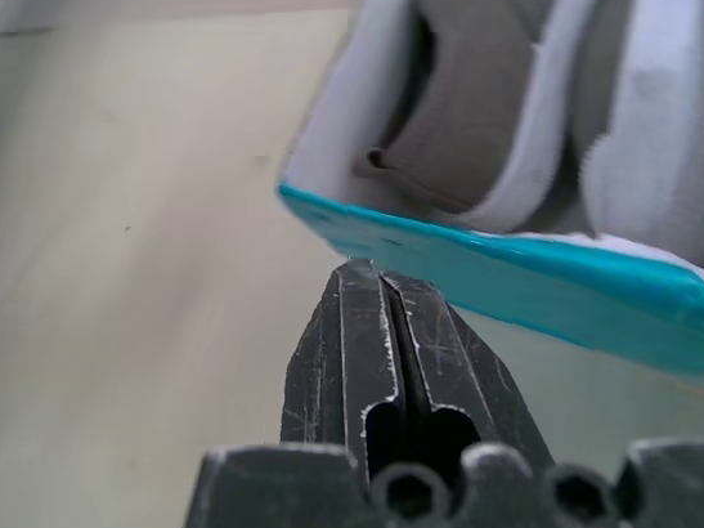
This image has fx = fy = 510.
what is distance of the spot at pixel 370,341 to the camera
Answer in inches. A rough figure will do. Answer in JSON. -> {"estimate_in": 3}
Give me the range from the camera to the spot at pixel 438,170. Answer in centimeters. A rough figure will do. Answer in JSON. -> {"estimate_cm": 16}
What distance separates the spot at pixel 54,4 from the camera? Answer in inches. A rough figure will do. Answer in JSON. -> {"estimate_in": 19}
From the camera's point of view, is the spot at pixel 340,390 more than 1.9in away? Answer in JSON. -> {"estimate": true}
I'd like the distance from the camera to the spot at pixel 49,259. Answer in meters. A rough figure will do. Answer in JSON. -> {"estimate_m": 0.34}
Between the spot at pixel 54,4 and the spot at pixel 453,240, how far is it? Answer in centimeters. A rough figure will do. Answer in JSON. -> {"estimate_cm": 53}
